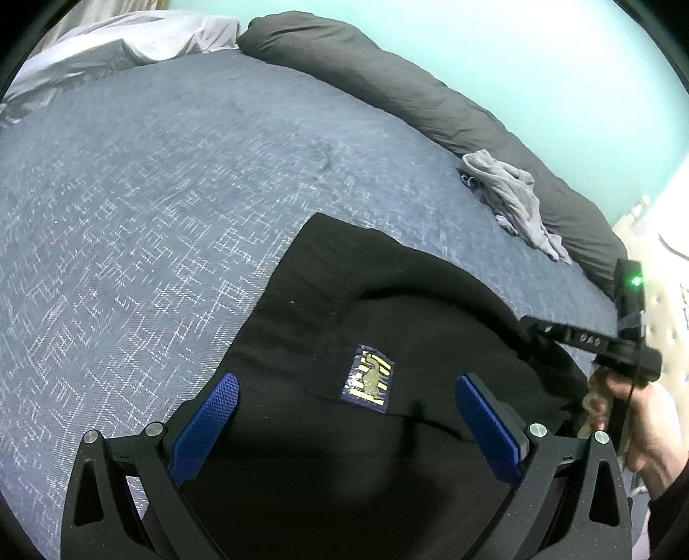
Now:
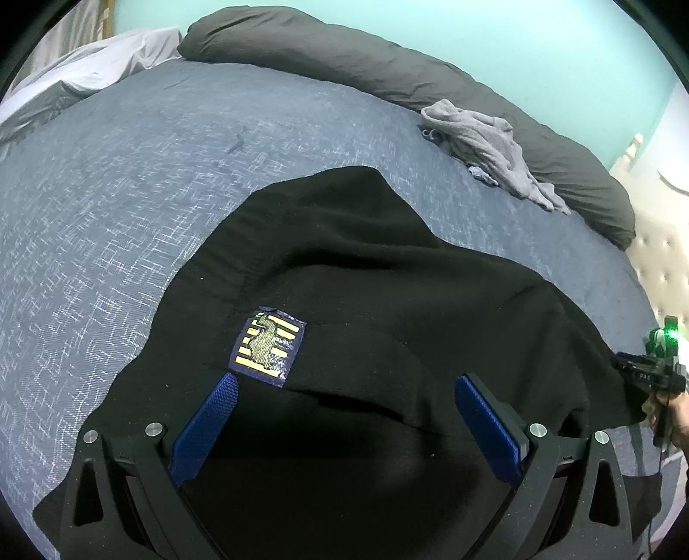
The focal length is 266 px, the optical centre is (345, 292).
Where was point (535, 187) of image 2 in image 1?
[546, 238]
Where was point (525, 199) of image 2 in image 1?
[536, 249]
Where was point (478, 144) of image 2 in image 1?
[508, 196]
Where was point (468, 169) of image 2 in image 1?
[495, 217]
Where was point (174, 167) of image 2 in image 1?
[273, 169]
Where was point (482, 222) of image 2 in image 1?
[507, 268]
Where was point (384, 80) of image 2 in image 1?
[431, 119]
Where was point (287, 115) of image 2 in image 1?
[358, 141]
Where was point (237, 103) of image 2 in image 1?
[310, 116]
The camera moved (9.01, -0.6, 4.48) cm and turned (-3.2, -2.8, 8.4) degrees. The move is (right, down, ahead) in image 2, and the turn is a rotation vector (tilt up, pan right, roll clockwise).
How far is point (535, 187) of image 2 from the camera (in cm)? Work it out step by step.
In image 1: (546, 238)
Lens distortion: too large to triangulate
Depth by eye ≈ 52.4 cm
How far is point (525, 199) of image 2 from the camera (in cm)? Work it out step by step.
In image 1: (536, 249)
Lens distortion: too large to triangulate
Depth by eye ≈ 48.3 cm
